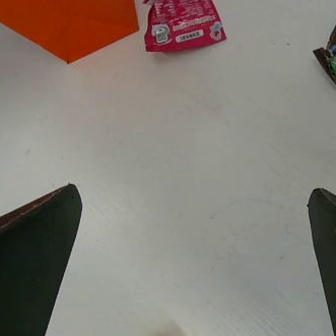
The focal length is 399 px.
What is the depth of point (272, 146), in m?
0.385
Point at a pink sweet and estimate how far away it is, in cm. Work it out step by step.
Pixel: (183, 13)
Edge pixels: (147, 25), (213, 3)
Size in the image = sqrt((213 - 147)^2 + (25 - 3)^2) = 70 px
Physical size: about 8.1 cm
Distance from the camera = focal length * physical size / size in the image = 399 * 8.1 / 70 = 46.2 cm
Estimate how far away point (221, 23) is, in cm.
44.8
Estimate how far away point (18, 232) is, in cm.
10.4
